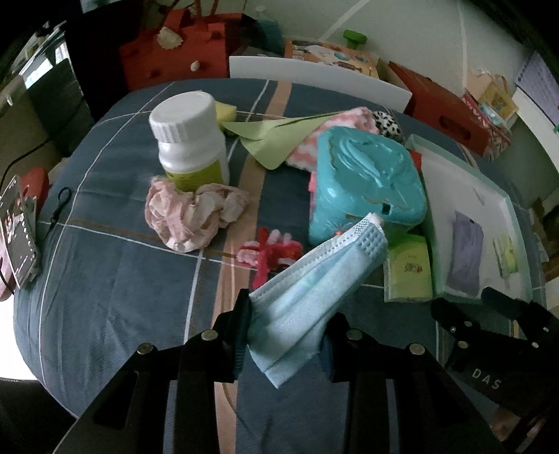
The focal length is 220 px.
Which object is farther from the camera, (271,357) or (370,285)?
(370,285)

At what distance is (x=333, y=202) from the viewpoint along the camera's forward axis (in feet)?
0.391

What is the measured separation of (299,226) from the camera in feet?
0.632

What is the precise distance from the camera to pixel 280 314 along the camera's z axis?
90mm

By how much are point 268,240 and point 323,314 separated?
0.088 meters

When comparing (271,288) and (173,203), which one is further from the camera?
(173,203)

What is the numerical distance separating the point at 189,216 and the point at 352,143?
0.125m

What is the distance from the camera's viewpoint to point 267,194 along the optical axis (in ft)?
0.669

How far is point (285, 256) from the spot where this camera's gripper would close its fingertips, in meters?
0.035

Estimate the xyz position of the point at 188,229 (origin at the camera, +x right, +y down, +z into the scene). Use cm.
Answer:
(-6.5, -0.7, 14.5)

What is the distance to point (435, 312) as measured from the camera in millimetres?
130

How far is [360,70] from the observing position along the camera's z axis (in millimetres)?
356

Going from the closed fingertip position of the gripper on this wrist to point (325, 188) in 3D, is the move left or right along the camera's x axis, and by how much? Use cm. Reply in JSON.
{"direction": "right", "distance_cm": 2.7}

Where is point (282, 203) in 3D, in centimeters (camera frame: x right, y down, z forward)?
(0.4, -3.4, 20.1)

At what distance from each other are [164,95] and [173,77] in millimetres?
140

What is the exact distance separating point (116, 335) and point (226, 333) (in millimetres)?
142

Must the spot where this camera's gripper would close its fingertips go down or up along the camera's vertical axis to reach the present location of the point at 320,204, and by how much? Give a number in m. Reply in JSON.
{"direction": "up", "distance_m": 0.057}

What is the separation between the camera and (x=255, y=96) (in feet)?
0.929

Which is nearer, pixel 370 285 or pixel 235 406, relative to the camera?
pixel 235 406

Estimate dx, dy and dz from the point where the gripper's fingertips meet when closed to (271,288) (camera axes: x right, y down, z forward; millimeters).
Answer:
(-3, -13, -35)

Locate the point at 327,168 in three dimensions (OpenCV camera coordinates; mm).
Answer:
(30, -43, 122)

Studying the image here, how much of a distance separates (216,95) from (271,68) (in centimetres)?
14.7

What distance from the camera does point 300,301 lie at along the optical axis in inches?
3.50

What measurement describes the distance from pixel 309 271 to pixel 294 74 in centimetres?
42.0

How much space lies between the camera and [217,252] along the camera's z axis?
17.6cm

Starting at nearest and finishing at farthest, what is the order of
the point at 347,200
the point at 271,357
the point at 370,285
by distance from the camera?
the point at 271,357
the point at 347,200
the point at 370,285

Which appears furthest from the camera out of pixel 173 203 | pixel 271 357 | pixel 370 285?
pixel 370 285
